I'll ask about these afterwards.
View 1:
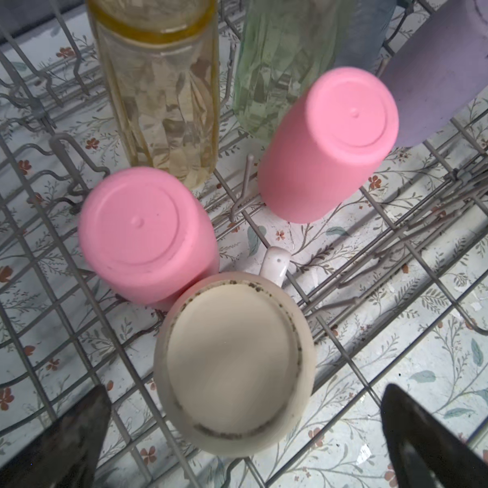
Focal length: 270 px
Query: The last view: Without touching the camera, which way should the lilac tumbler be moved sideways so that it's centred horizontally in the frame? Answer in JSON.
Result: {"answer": "left"}
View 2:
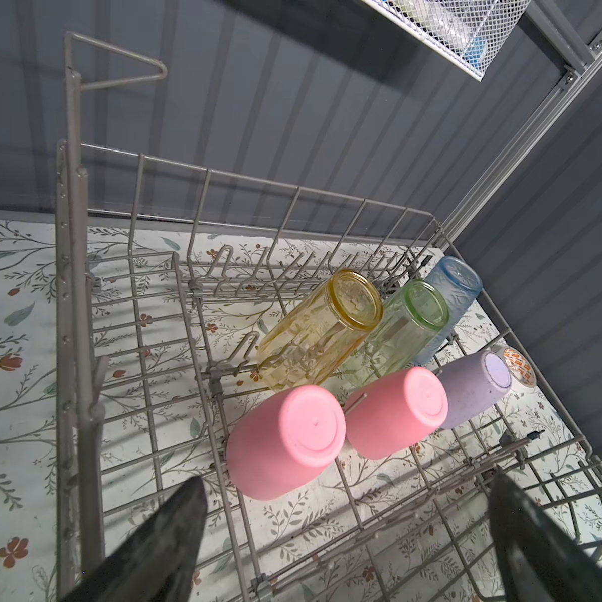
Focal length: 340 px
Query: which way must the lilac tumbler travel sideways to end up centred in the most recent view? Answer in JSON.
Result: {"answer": "left"}
